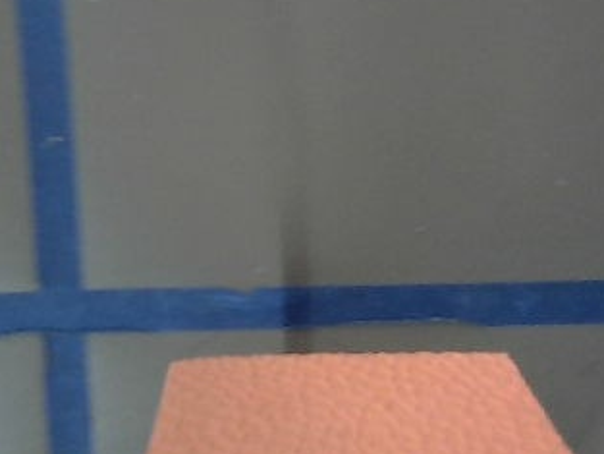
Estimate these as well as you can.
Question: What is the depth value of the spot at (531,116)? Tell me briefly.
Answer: 19.0 centimeters or so.

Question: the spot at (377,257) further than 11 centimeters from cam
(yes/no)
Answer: Yes

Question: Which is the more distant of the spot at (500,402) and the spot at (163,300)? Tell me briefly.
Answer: The spot at (163,300) sits farther back.

